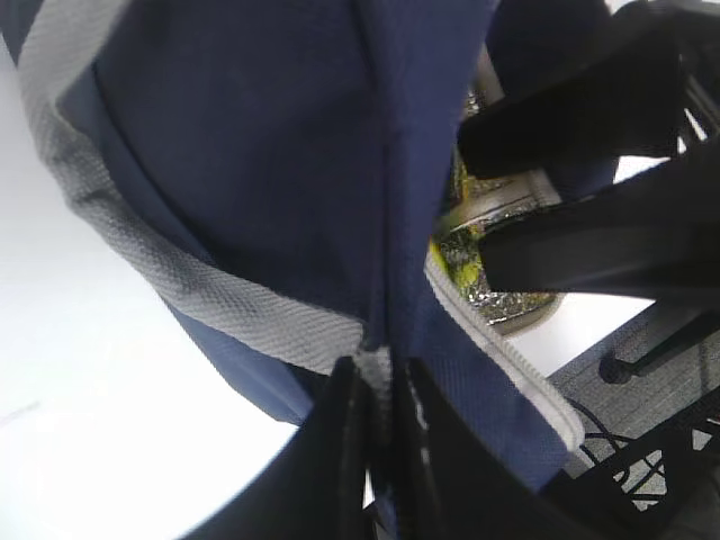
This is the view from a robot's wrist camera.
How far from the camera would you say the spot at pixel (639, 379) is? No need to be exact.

Roughly 58 inches from the viewpoint.

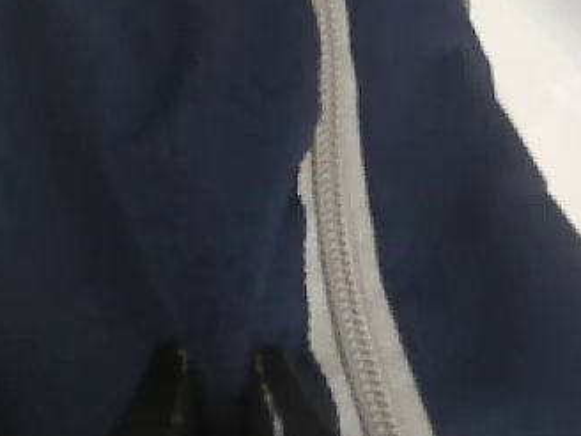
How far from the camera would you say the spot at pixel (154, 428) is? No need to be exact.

Roughly 4 inches from the viewpoint.

